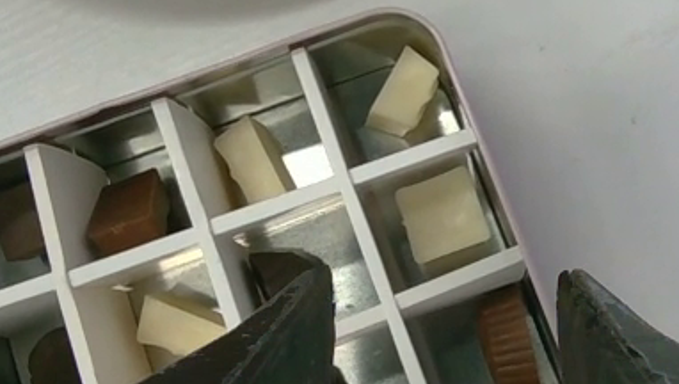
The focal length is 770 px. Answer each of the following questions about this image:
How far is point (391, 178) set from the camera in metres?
0.246

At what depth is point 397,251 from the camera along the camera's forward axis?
273 millimetres

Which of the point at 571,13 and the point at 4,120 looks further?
the point at 4,120

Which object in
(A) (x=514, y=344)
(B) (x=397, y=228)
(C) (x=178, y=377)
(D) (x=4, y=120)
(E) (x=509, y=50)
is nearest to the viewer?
(C) (x=178, y=377)

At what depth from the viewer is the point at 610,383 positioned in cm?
9.4

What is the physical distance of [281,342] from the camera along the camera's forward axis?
0.106 meters

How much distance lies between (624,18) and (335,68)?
11.5 cm

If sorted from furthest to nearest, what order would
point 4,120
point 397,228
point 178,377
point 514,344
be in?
point 4,120 > point 397,228 > point 514,344 > point 178,377

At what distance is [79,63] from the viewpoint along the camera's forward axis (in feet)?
1.039

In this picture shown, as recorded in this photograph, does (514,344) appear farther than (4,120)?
No

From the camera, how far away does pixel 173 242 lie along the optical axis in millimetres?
244

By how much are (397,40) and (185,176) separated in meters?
0.084

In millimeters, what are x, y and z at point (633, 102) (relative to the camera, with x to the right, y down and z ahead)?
(113, -34, 282)

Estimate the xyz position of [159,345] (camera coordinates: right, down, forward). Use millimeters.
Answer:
(-59, 52, 267)

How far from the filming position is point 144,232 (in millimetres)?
258

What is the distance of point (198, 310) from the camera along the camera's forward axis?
0.268 metres

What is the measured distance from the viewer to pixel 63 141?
0.262 m

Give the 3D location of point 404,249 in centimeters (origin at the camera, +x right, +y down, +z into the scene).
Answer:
(2.4, 2.1, 27.2)

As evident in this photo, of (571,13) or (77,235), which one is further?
(571,13)

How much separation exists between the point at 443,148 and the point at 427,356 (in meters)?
0.071

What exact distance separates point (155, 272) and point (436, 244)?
3.62 inches

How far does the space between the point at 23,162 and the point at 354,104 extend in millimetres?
113

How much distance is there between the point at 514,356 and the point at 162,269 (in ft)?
0.385
